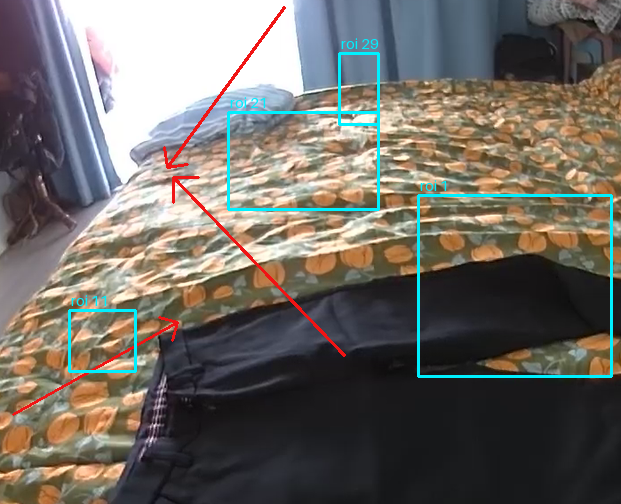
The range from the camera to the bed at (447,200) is 1.0 metres.
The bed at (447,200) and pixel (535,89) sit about 1.0 metres from each other.
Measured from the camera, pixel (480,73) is 2.5 metres away.
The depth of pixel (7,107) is 2.3 metres.
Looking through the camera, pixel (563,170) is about 1.1 metres away.
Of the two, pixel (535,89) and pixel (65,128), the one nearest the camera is pixel (535,89).
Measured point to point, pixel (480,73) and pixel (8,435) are 2.5 metres apart.
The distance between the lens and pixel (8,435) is 0.6 metres.
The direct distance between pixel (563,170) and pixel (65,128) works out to 2.5 metres.
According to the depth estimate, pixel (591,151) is 1.1 metres from the camera.
